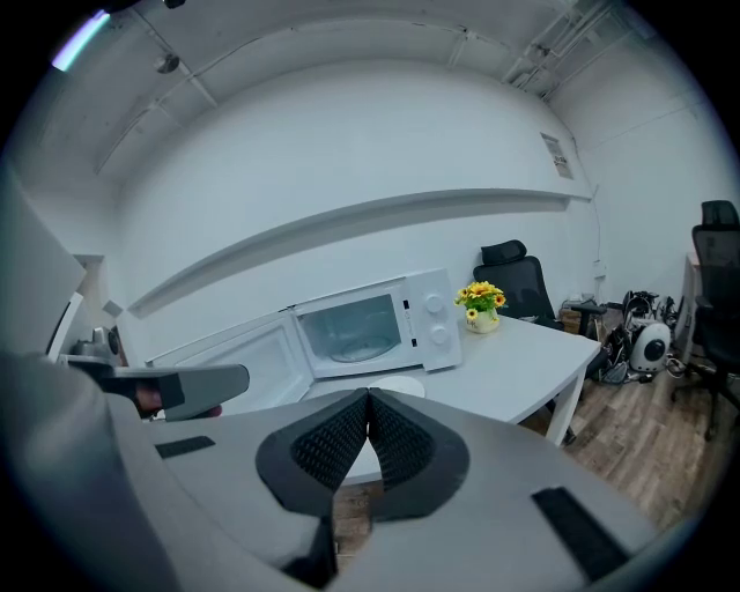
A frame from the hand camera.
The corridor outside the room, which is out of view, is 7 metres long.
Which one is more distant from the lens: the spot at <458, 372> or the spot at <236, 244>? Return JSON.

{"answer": "spot at <236, 244>"}

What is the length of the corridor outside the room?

7 metres

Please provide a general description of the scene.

A white microwave with its door open stands on a white table in a room with pale walls and a wood-patterned floor. Yellow flowers in a pot stand beside the microwave, and black office chairs are visible towards the right. A gripper with dark, textured fingertips occupies the foreground.

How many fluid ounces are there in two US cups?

Two US cups contain 16 US fluid ounces.

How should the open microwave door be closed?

Swing it gently shut on its hinge.

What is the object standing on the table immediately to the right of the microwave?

It is a light-coloured pot holding yellow flowers.

